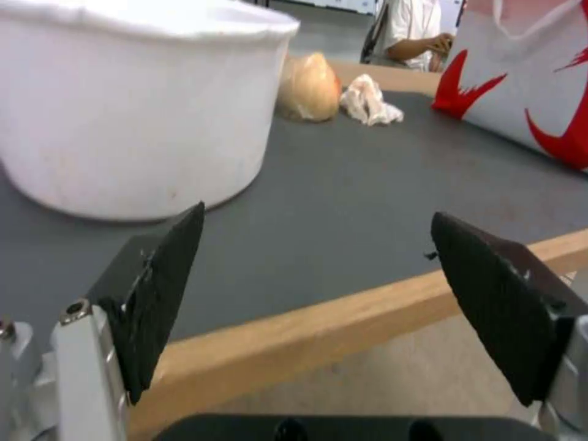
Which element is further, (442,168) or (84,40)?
(442,168)

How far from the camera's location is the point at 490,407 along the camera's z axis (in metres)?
1.01

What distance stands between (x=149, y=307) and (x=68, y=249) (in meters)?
0.11

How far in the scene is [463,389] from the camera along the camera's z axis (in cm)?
104.1

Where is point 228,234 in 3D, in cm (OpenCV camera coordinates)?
(-4.3, 0.6, 19.6)

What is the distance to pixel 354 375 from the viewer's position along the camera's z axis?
3.341 feet

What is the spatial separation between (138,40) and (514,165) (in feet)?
1.47

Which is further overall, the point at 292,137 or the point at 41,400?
the point at 292,137

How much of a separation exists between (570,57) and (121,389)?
0.53 m

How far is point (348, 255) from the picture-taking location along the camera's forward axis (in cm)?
20.1

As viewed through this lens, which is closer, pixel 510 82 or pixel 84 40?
pixel 84 40

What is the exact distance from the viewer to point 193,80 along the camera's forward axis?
0.15 metres

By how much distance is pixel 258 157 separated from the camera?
9.28 inches

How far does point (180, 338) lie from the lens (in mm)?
139

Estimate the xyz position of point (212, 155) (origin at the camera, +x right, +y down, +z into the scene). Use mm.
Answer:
(-50, -31, 185)

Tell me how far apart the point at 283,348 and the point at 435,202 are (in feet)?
0.65

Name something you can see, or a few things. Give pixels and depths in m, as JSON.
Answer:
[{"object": "round tan bun", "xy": [307, 87], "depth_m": 0.350}, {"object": "red-and-white takeout bag", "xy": [526, 92], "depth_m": 0.422}, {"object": "crumpled white napkin", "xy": [370, 102], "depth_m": 0.418}]

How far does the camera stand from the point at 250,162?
0.734 feet
